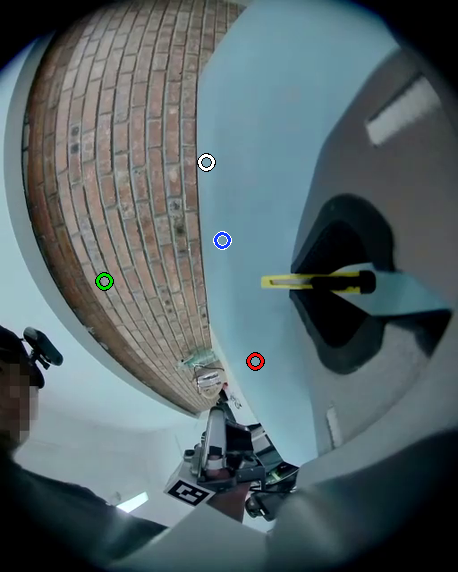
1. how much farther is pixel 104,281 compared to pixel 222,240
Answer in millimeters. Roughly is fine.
98
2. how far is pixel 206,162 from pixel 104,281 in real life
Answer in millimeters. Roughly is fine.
567
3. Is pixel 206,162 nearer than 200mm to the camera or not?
no
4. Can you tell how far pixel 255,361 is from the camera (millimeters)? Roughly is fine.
318
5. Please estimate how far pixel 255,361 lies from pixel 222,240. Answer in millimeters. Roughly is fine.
322
